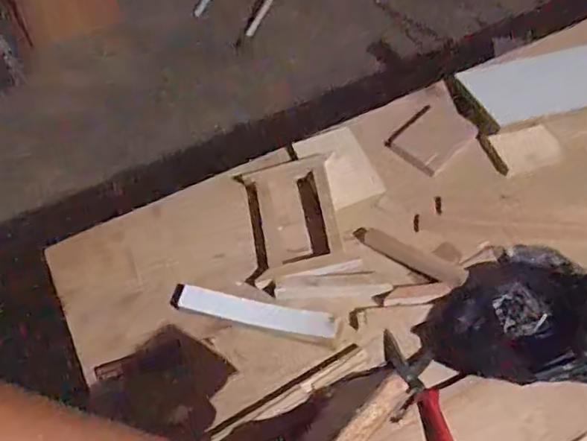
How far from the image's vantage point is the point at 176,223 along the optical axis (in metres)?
0.815

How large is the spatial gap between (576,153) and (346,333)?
427mm

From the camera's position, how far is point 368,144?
85.6 cm

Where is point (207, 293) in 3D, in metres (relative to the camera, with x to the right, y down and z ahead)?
(-0.110, 0.093, 0.751)

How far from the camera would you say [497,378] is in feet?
2.219

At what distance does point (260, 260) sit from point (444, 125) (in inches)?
13.36

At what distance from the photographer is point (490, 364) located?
0.688 m

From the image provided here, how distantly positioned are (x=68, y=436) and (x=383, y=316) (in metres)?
0.433

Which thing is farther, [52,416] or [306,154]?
[306,154]

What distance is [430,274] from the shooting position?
0.759 m

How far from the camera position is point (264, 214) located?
80.0cm

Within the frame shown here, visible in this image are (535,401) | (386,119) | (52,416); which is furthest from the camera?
(386,119)

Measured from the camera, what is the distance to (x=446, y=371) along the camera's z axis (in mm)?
694

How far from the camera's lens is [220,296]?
747 mm

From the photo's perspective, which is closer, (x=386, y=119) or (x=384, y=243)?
(x=384, y=243)

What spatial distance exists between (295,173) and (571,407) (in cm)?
44.7

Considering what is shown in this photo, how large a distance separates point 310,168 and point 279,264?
15.0cm

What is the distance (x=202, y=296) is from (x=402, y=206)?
0.298m

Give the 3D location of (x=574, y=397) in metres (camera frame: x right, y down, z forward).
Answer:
(0.310, 0.195, 0.650)

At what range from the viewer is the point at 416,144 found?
86.2 cm

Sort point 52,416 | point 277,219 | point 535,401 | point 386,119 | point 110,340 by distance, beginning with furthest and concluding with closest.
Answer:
point 386,119 > point 277,219 > point 110,340 > point 535,401 > point 52,416

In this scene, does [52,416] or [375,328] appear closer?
[52,416]

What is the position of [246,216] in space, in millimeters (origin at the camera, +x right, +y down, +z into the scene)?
(-66, -6, 822)
